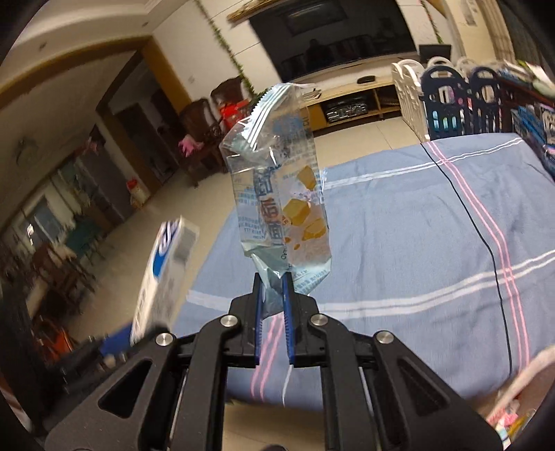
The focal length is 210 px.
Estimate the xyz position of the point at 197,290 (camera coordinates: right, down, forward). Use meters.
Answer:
(-0.161, 0.134, 0.411)

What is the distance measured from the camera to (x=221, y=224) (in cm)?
160.9

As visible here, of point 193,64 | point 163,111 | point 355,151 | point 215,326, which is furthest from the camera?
point 163,111

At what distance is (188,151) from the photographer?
2.508m

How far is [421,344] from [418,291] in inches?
2.83

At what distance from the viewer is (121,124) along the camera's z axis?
10.357ft

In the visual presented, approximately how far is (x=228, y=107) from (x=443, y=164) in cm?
221.1

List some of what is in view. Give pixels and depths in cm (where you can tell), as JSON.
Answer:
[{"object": "black cable", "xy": [485, 243]}, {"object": "cloth", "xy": [399, 243], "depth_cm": 28.6}, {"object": "clear plastic snack wrapper", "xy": [277, 194]}]

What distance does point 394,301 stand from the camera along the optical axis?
0.745 ft

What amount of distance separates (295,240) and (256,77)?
262.3 cm

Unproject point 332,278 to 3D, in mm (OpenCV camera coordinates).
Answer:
(84, 77, 301)

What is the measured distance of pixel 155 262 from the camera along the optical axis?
167 millimetres

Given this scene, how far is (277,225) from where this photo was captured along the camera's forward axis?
4.52 inches

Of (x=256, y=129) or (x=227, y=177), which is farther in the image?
(x=227, y=177)

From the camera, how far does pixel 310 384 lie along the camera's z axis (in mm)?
196

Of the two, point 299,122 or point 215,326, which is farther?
point 299,122

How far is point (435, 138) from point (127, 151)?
15.312 feet

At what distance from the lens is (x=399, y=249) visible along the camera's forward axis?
27.9 cm
